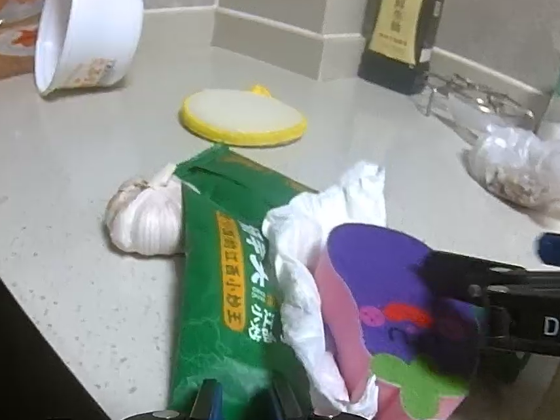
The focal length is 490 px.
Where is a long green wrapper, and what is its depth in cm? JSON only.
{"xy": [233, 287], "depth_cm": 20.0}
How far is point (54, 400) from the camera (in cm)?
17.1
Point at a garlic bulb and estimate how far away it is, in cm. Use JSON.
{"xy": [144, 222], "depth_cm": 23.9}
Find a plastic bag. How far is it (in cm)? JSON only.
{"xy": [540, 169], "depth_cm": 34.4}
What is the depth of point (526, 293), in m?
0.133
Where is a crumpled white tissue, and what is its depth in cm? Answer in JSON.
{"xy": [324, 228], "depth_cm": 22.8}
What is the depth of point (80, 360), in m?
0.196
